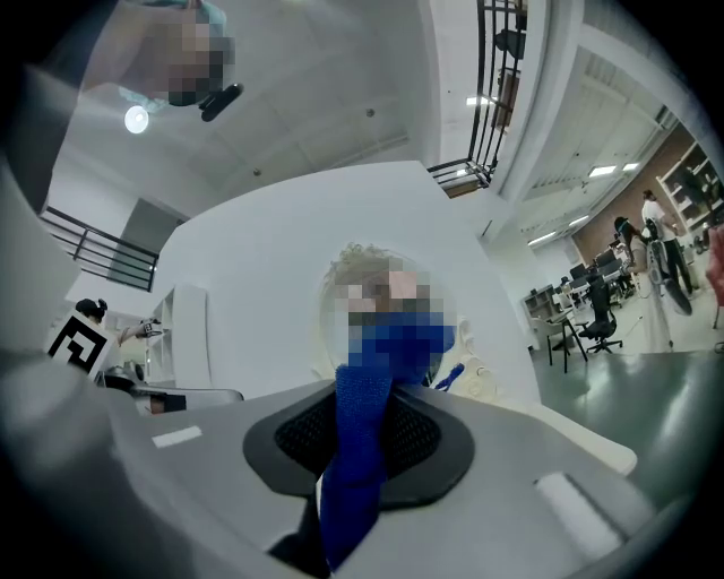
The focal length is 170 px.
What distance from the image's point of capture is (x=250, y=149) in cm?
302.7

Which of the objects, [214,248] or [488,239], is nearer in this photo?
[214,248]

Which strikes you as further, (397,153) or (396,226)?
(397,153)

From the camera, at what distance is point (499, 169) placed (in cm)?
178.2

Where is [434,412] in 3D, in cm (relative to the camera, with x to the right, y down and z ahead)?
(3.2, 5.2, 6.3)

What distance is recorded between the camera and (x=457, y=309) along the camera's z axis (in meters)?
0.57

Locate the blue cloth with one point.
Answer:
(360, 475)

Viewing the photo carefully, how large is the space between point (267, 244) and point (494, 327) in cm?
121.0

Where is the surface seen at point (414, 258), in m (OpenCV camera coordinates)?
(0.213, -0.142, 0.668)

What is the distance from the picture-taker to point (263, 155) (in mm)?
3290

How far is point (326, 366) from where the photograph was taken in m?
0.63

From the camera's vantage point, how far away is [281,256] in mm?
885

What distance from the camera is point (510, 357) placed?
46.8cm

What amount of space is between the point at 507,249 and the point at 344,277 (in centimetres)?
386.1

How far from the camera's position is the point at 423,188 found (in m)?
0.75

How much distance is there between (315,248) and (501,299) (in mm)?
845

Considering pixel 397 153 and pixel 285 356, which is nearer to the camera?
pixel 285 356

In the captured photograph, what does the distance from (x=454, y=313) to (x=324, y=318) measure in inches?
19.96
